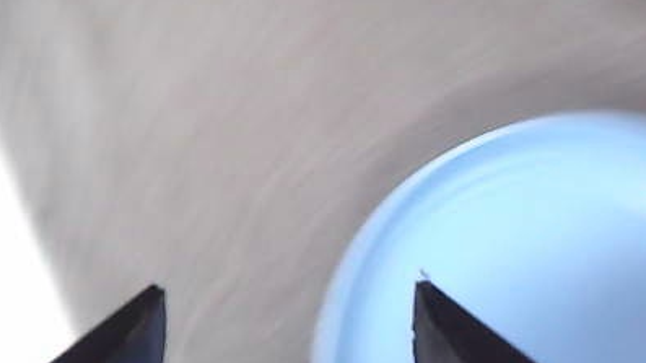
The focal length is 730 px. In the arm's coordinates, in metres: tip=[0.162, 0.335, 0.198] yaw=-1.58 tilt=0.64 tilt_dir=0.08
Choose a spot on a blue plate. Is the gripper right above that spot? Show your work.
Blue plate: pixel (624, 244)
Where the gripper would land: (312, 322)
Offset right in the picture ≈ 0.122 m
Offset up in the picture ≈ 0.031 m
Picture right, in the arm's axes = (cos(yaw), sin(yaw)) = (cos(-1.58), sin(-1.58)) = (-0.009, -1.000)
Picture up, in the arm's axes = (-sin(yaw), cos(yaw)) = (1.000, -0.009)
Move = offset right × picture right + offset up × picture up = 0.122 × (-0.009, -1.000) + 0.031 × (1.000, -0.009) = (0.030, -0.122) m
New position = tip + move = (0.162, 0.335) + (0.030, -0.122) = (0.192, 0.213) m
Length of the move = √(0.030² + (-0.122)²) = 0.126 m
Lined up (within 0.02 m)? 0.126 ≥ 0.02, so no
